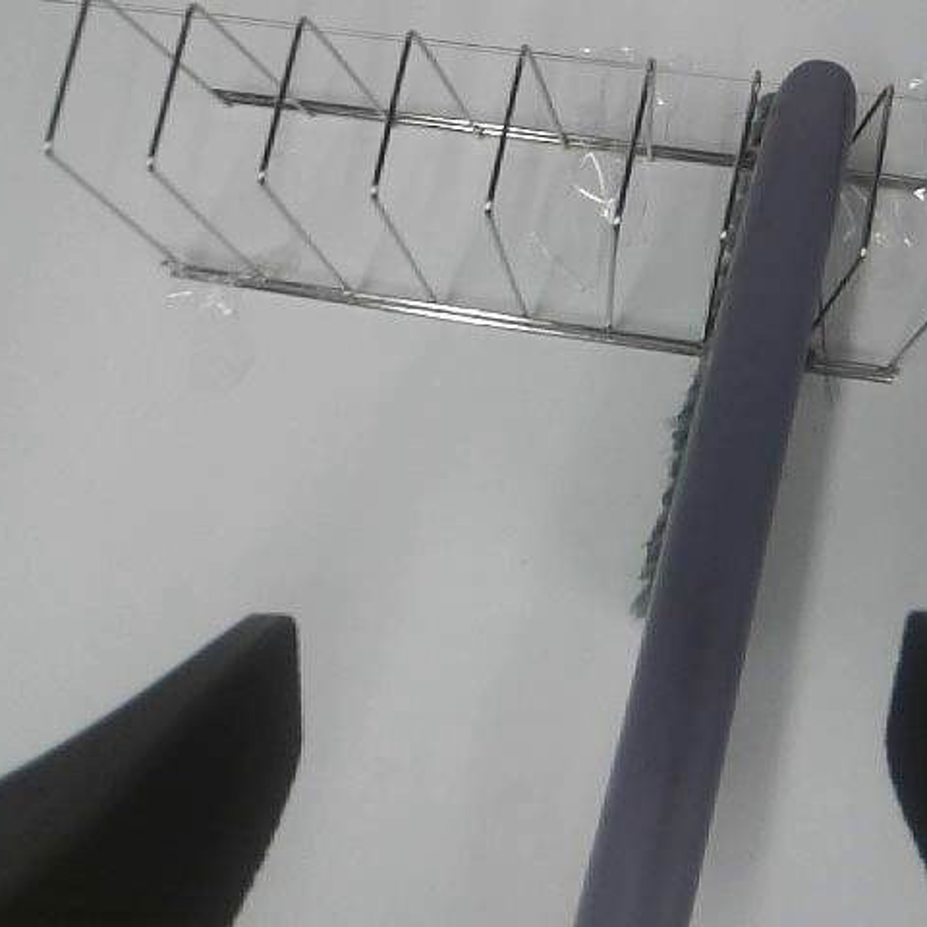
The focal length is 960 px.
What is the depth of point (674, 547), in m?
0.275
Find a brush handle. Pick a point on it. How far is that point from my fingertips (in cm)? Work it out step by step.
Where the fingertips would meet: pixel (596, 681), depth ≈ 12.0 cm
Brush handle: pixel (647, 850), depth ≈ 24.6 cm
Ahead = object depth - fingertip depth = 24.6 - 12.0 = 12.6 cm
Right of the fingertips ≈ 1.3 cm
Down from the fingertips ≈ 7.5 cm
Total distance = sqrt(ahead^2 + right^2 + down^2) = sqrt(12.6^2 + 1.3^2 + 7.5^2) = 14.7 cm
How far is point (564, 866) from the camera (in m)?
0.363
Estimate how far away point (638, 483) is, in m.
0.384
